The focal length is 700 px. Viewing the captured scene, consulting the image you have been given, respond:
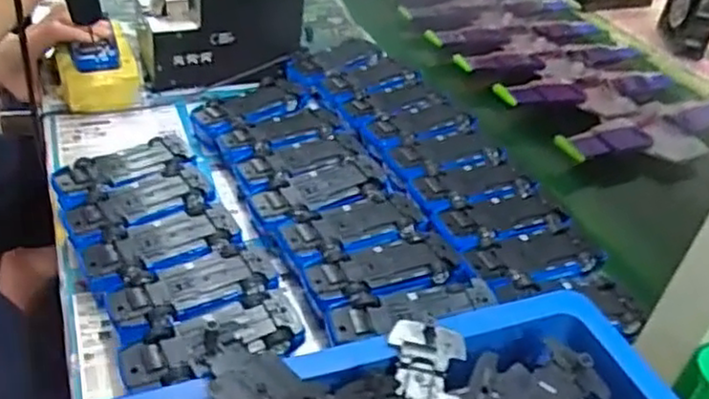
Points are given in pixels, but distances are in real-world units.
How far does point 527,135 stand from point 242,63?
0.356 m

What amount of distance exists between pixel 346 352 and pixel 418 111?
42.5cm

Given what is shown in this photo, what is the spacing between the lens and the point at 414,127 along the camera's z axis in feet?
2.487

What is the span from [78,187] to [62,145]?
14.7cm

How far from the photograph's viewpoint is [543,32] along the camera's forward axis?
1.037 m

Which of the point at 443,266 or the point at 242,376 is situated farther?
the point at 443,266

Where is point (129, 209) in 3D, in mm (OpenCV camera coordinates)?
(-196, 9, 597)

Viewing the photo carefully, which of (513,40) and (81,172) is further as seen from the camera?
(513,40)

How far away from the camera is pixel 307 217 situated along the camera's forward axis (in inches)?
24.19

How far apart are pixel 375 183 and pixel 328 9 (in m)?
0.545

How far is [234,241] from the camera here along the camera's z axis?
0.583 metres

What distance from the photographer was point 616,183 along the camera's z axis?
830 mm

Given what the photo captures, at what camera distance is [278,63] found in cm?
84.7

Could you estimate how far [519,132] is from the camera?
87.2 cm

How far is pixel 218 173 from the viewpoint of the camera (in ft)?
2.321

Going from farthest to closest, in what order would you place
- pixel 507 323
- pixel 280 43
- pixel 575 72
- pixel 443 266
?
pixel 575 72, pixel 280 43, pixel 443 266, pixel 507 323

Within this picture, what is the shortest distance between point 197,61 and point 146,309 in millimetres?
403

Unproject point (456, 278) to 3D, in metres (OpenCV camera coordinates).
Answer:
(0.081, 0.063, 0.569)

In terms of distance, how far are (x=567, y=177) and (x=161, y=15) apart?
50.5 centimetres

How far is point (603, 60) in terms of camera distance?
992mm

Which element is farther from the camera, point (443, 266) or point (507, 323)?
point (443, 266)

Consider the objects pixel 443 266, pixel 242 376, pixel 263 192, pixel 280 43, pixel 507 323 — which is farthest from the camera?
pixel 280 43

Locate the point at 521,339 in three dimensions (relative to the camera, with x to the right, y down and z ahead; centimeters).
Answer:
(10.4, 8.8, 44.9)
